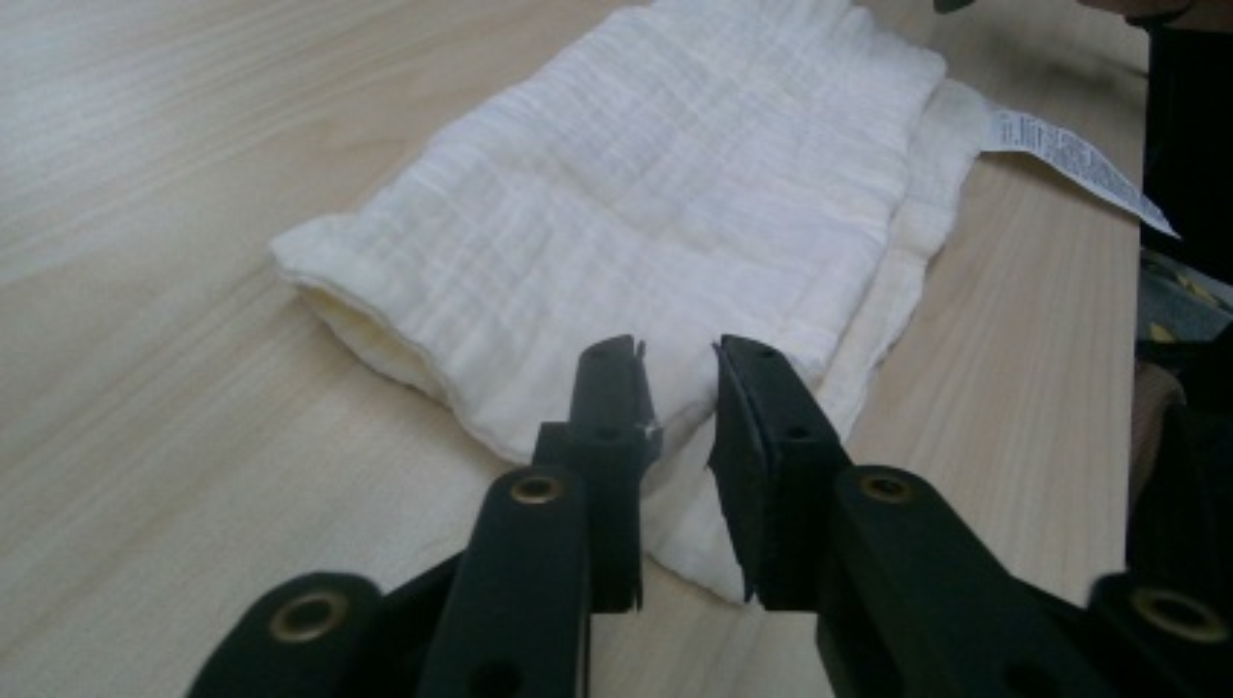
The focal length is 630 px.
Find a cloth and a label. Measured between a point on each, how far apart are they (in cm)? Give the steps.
Cloth: pixel (690, 193), depth ≈ 20.0 cm
Label: pixel (1025, 135), depth ≈ 27.8 cm
Gap across the image ≈ 16.5 cm
Depth gap = 27.8 − 20.0 = 7.8 cm
Straight-line distance = √(gap across the image² + depth gap²) = √(16.5² + 7.8²) = 18.3 cm
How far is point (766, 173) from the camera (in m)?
0.21
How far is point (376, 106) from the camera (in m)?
0.20
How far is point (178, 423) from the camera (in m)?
0.14
